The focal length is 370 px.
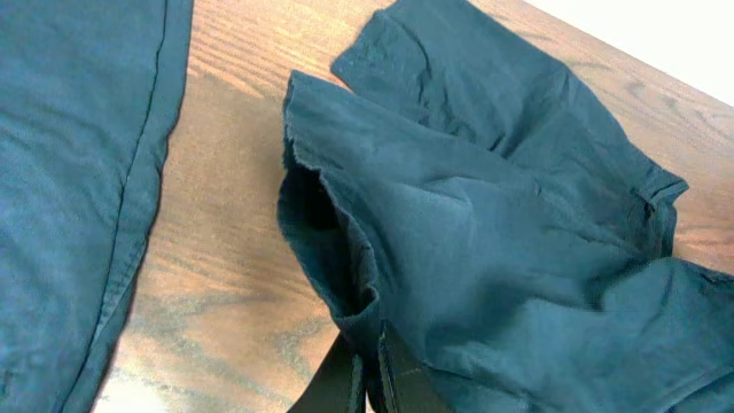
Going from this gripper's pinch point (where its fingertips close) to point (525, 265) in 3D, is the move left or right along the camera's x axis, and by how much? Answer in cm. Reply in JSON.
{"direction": "right", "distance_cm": 14.3}

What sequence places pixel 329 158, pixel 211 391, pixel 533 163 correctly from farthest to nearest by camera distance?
pixel 533 163
pixel 329 158
pixel 211 391

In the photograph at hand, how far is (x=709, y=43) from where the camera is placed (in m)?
0.618

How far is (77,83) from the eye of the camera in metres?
0.296

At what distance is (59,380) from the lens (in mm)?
227

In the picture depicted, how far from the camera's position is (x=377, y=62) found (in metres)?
0.417

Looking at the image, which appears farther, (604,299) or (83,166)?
(604,299)

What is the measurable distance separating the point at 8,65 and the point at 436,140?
35.4 cm

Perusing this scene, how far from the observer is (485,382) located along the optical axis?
11.53 inches

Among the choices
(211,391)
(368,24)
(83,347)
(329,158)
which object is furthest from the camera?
(368,24)

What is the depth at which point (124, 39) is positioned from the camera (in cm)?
32.5

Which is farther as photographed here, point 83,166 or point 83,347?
point 83,166

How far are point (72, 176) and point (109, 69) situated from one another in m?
0.102

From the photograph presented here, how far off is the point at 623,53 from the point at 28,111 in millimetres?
805

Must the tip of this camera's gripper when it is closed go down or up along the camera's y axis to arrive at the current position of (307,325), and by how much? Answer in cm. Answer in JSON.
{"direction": "down", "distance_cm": 6.3}

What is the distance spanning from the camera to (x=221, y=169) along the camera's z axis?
324mm

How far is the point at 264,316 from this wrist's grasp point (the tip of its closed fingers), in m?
0.223

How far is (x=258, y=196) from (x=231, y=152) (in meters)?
0.048

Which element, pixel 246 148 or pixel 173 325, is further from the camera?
pixel 246 148

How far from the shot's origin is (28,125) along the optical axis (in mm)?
271

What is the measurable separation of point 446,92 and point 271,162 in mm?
213

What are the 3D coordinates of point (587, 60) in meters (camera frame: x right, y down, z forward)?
(0.348, -0.235, 0.590)

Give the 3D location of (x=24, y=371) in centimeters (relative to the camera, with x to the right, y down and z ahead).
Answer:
(-20.8, 9.9, 22.3)

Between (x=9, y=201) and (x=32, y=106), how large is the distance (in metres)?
0.077

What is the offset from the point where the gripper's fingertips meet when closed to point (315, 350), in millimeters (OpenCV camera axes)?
(-43, 82, 205)

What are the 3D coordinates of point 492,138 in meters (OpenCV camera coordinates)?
(0.135, -0.076, 0.411)

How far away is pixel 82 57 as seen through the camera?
30.6cm
